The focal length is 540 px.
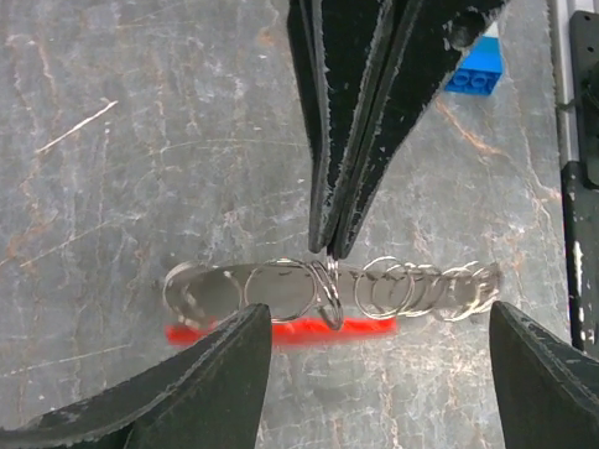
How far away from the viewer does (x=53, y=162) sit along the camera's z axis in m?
0.424

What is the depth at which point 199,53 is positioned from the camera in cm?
47.0

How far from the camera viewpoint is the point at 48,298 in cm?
38.2

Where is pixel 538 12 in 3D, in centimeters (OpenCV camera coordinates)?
(23.7, -21.1, 50.8)

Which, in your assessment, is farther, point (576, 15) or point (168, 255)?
point (576, 15)

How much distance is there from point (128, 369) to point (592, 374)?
32.8 centimetres

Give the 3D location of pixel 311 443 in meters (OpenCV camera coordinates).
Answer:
(0.008, 0.142, 0.344)

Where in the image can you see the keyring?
(348, 286)

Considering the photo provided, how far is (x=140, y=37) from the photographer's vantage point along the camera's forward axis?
0.475 m

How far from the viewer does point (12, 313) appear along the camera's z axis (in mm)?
378

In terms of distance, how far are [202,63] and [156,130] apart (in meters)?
0.073

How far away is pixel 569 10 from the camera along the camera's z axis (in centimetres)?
51.2

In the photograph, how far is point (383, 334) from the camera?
374 millimetres

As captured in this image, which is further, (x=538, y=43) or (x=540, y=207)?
(x=538, y=43)

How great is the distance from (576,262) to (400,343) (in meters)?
0.161

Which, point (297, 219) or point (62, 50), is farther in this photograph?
point (62, 50)

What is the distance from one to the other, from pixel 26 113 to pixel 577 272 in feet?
1.447

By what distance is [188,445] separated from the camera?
0.089 metres
